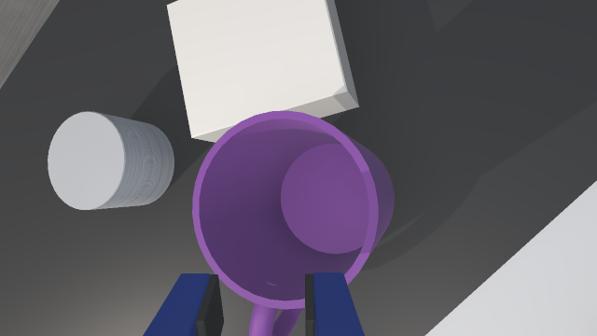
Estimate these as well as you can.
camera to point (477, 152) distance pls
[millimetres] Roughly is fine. 206 mm
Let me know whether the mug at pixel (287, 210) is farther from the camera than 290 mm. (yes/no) No
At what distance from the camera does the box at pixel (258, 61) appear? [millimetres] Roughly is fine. 202 mm
